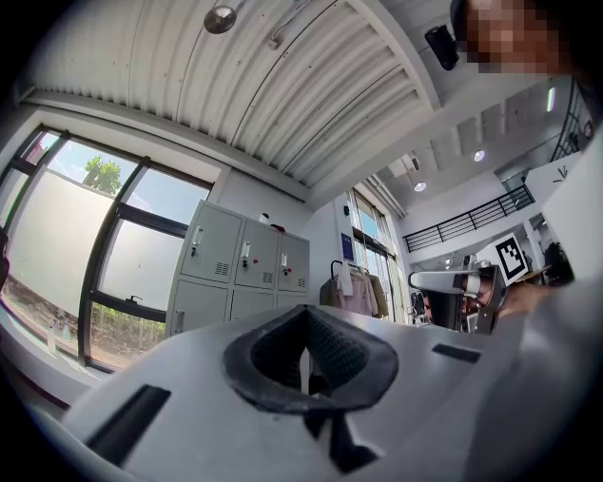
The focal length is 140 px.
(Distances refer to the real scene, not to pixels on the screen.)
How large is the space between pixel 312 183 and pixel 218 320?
1.97m

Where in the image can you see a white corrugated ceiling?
(284, 84)

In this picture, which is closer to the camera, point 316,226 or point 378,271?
point 316,226

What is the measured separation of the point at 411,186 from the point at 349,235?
465.8 cm

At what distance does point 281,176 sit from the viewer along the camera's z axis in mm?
1811

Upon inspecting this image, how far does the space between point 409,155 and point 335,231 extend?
363.4 centimetres

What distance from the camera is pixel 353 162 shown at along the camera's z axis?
5.085 ft

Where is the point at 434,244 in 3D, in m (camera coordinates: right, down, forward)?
(5.115, 0.161, 4.352)

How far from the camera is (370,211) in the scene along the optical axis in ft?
15.39

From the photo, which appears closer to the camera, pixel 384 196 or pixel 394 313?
pixel 394 313

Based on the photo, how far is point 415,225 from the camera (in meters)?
5.04

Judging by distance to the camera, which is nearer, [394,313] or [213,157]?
[213,157]

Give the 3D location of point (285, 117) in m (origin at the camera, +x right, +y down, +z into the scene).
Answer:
(-0.166, -1.274, 1.199)

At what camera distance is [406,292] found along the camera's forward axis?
13.076 feet

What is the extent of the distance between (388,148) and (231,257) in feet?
5.96

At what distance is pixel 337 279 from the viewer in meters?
1.68

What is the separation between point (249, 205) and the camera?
151.5 centimetres

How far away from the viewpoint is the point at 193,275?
635mm
